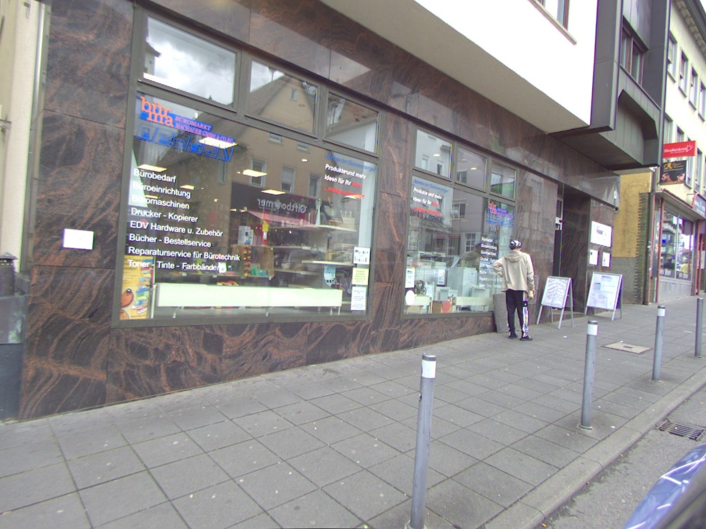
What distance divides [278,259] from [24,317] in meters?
4.10

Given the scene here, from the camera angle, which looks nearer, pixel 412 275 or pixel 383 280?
pixel 383 280

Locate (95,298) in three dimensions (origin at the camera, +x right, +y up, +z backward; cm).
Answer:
(-220, -28, -361)

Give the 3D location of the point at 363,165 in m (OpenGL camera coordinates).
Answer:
(0.13, 1.28, -5.85)

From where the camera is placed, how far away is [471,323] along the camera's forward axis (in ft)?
25.4

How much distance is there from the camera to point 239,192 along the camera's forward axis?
13.9 metres

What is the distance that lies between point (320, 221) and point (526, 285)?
372 cm

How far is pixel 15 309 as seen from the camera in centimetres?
334

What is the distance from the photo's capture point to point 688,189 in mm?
17804

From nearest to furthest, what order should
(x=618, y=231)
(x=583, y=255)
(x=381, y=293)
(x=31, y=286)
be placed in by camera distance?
(x=31, y=286) < (x=381, y=293) < (x=583, y=255) < (x=618, y=231)

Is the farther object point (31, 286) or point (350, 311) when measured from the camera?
point (350, 311)

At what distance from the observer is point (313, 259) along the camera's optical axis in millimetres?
6123

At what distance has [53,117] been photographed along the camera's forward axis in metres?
3.38

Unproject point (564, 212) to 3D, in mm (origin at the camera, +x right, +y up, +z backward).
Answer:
(5497, 1308, -11846)

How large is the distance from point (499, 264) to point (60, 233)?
22.1 ft

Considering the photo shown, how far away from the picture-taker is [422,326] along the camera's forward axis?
22.2 feet

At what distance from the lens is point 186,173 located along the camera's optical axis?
21.7ft

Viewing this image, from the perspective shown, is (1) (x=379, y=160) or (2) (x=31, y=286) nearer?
(2) (x=31, y=286)

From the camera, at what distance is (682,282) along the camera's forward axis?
17900 mm

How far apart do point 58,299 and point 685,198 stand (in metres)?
19.2

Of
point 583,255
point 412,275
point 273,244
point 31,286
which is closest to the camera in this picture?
point 31,286

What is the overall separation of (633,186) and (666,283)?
3849mm

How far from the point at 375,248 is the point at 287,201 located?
9700mm
